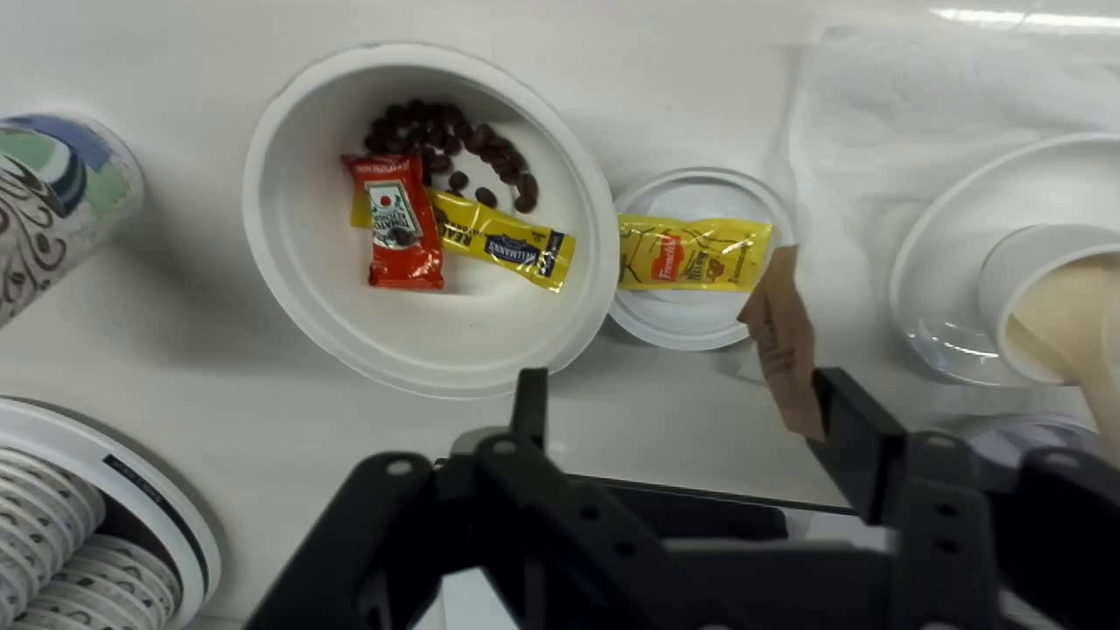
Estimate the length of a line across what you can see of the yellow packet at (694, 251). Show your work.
True span ≈ 3.2 cm
Edges: (694, 290), (695, 221)
Span in the image = √((695 − 694)² + (290 − 221)²) = 69 px
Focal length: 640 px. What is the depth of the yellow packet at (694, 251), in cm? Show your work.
Depth = focal length × true span ÷ span in the image = 640 × 3.2 ÷ 69 = 29.7 cm
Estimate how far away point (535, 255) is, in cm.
28.2
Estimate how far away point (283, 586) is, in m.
0.09
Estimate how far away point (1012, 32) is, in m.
0.23
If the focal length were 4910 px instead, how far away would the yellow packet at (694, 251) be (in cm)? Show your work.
Depth = focal length × true span ÷ span in the image = 4910 × 3.2 ÷ 69 = 227.7 cm
